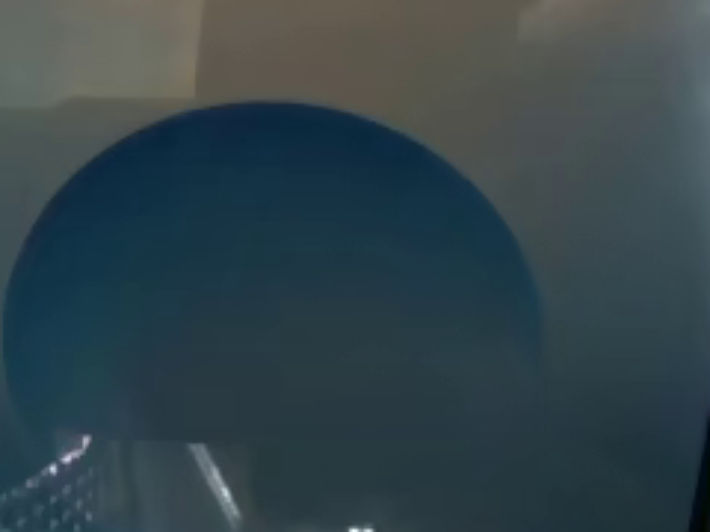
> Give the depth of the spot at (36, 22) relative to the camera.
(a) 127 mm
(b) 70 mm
(b)
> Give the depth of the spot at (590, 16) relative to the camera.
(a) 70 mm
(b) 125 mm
(a)
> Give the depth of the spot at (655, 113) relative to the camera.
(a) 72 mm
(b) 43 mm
(a)
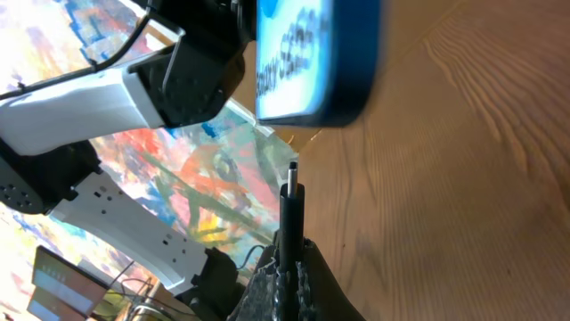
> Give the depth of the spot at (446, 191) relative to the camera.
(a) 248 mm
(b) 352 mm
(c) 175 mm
(b)
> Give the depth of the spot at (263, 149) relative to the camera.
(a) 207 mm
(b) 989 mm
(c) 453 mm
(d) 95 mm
(b)
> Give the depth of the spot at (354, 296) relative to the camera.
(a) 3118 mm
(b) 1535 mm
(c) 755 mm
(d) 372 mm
(d)
